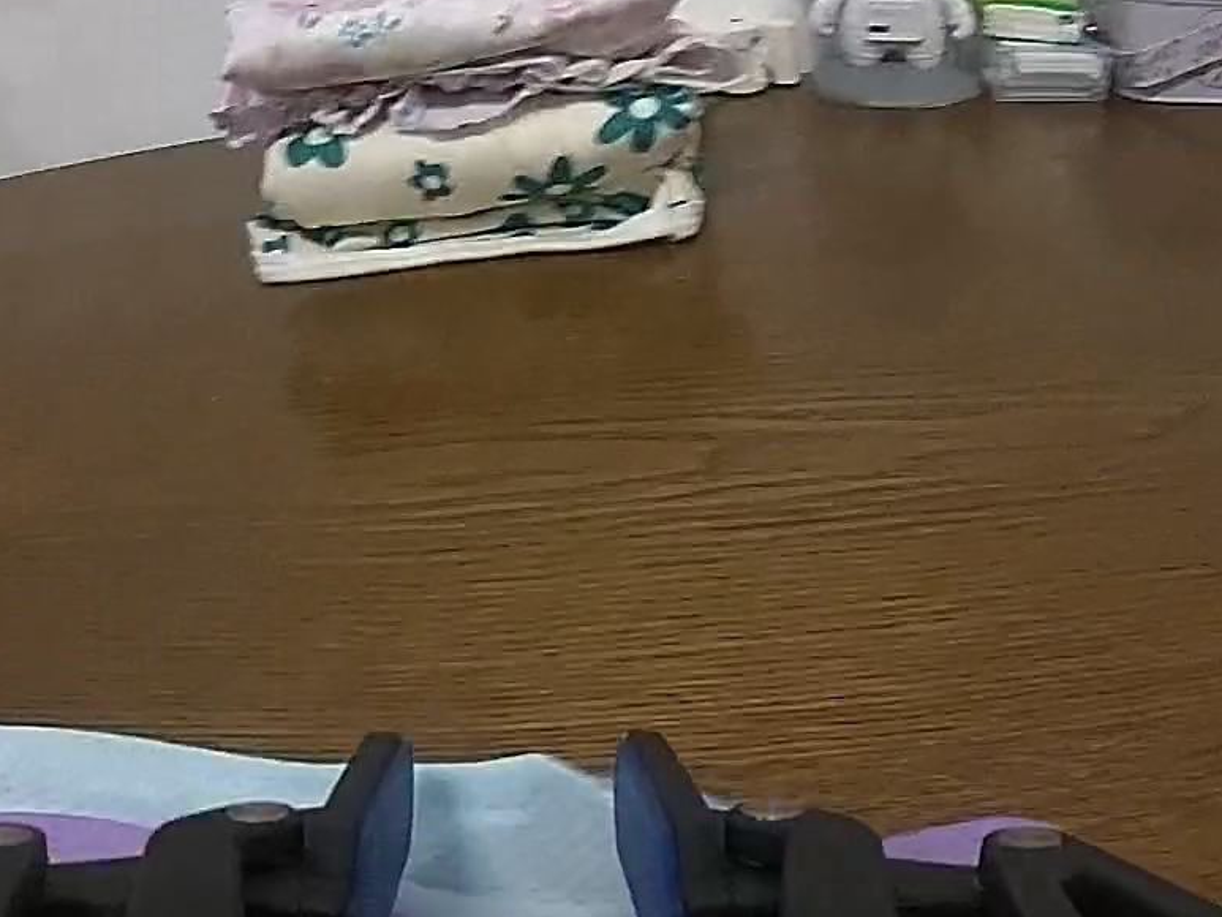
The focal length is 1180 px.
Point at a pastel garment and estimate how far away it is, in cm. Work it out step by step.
Pixel: (563, 149)
Endpoints: (260, 194), (698, 141)
Apparent span = √((698 − 260)² + (194 − 141)²) = 441 px
Real span ≈ 15.3 cm
Distance from the camera = focal length × real span ÷ apparent span = 1180 × 15.3 ÷ 441 = 40.9 cm
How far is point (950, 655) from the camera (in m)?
0.212
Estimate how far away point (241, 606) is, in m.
0.258
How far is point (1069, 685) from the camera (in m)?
0.199
